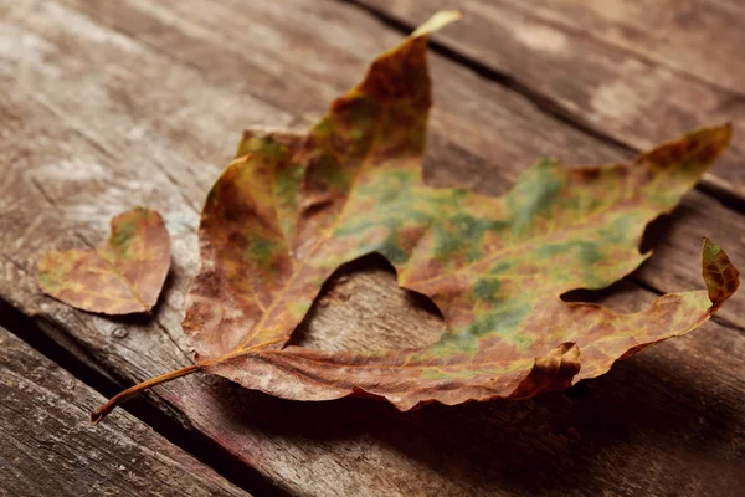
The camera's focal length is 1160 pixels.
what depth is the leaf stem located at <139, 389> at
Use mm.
around 276 millimetres
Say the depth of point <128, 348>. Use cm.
around 30.2 centimetres
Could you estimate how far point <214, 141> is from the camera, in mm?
around 371 millimetres
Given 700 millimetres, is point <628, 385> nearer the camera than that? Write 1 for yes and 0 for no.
1
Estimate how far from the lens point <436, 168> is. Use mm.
around 371 millimetres
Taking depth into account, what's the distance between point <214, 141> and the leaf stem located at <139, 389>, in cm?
around 11.6 centimetres
